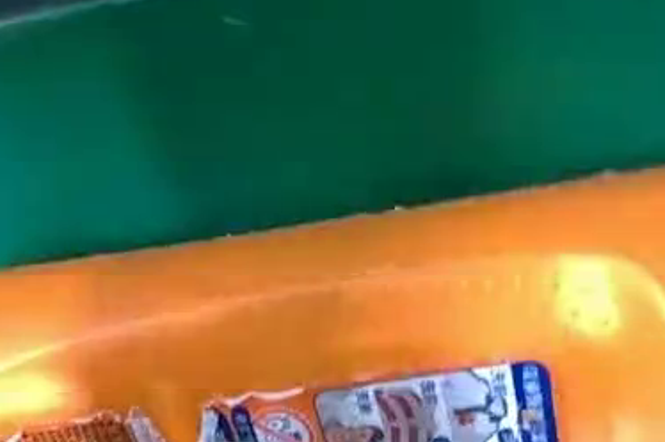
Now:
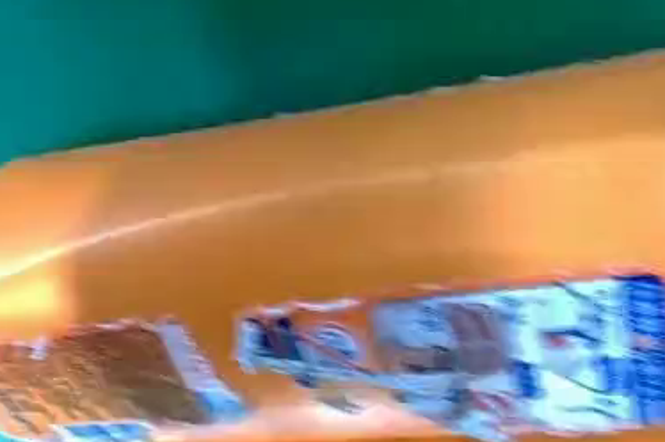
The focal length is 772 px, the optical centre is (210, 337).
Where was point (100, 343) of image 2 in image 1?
[71, 436]
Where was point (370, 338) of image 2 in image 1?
[315, 421]
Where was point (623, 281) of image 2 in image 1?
[511, 367]
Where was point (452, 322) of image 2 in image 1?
[382, 405]
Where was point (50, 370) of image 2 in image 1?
out of view
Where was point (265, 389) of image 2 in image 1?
out of view
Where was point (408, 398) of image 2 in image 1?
out of view
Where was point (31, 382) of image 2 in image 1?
out of view
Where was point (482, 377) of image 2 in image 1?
out of view
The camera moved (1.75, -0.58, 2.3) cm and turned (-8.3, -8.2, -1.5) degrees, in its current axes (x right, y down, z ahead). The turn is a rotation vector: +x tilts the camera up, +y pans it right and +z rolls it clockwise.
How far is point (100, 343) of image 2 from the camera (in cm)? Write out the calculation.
Same point in image 1: (71, 436)
Lens distortion: small
Without the rotation = (71, 436) rotated by (8.3, 8.2, 1.5) degrees = (183, 321)
Disparity in x = 183 - 100 = 83 px
Pixels from centre = 183 - 210 = -27 px
Depth = (focal length * move right - pixels from centre * move ahead) / disparity = (772 * 1.75 - (-27) * 2.3) / 83 = (1351 - (-62.1)) / 83 = 1413.1 / 83 = 17.0 cm
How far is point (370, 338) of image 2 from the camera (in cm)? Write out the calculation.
Same point in image 1: (315, 421)
Lens distortion: small
Without the rotation = (315, 421) rotated by (8.3, 8.2, 1.5) degrees = (429, 314)
Disparity in x = 429 - 370 = 59 px
Pixels from centre = 429 - 210 = 219 px
Depth = (focal length * move right - pixels from centre * move ahead) / disparity = (772 * 1.75 - 219 * 2.3) / 59 = (1351 - 503.7) / 59 = 847.3 / 59 = 14.4 cm
